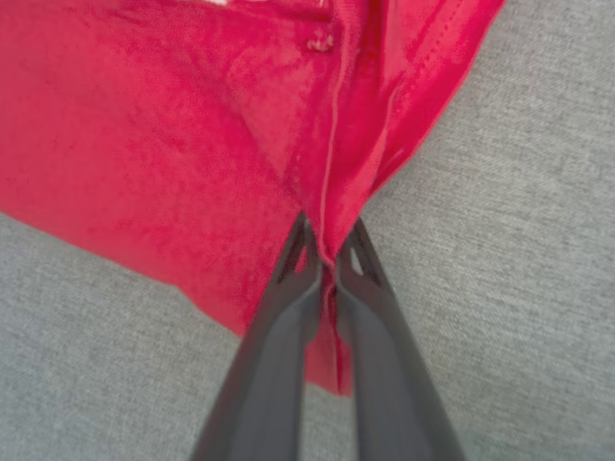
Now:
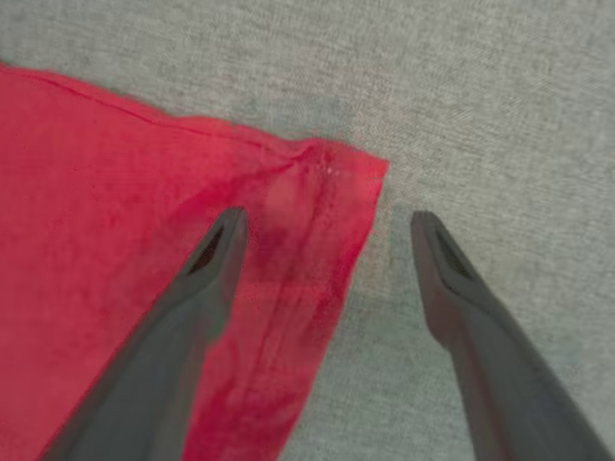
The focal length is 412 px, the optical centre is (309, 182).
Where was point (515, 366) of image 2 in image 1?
on the gripper
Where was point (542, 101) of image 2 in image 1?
out of view
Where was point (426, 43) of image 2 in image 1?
out of view
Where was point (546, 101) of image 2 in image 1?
out of view
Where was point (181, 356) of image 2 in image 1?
on the gripper
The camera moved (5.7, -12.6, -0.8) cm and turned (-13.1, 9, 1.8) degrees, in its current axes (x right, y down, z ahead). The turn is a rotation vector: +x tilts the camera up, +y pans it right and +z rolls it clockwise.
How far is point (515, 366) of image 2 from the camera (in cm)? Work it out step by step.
In image 1: it moves with the camera, so can't triangulate
Depth by eye ≈ 6.5 cm
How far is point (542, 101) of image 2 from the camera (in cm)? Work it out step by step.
In image 1: out of view, so can't triangulate
Depth by eye ≈ 12.2 cm
